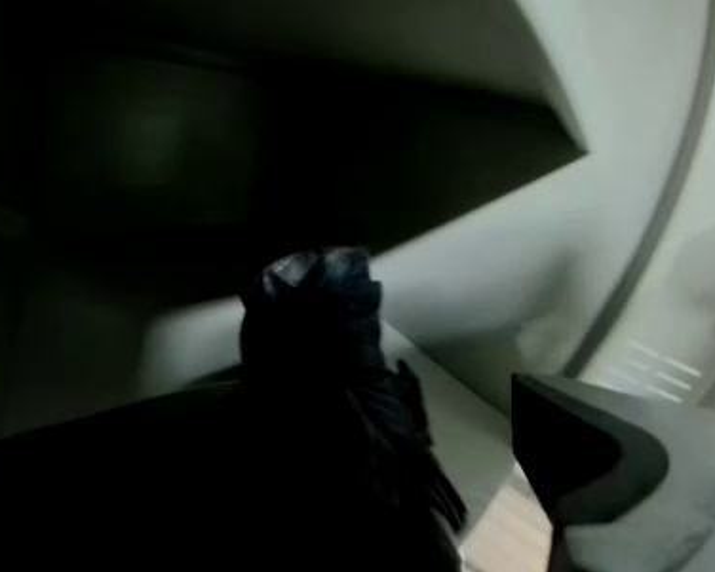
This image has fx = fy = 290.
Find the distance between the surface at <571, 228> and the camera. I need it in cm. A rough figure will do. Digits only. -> 15
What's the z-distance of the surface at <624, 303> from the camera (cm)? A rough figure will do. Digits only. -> 12
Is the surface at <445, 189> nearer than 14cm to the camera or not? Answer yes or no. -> No
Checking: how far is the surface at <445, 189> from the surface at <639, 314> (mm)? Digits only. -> 162
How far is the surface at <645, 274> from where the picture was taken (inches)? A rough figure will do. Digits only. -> 4
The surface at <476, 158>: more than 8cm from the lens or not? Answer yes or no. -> Yes
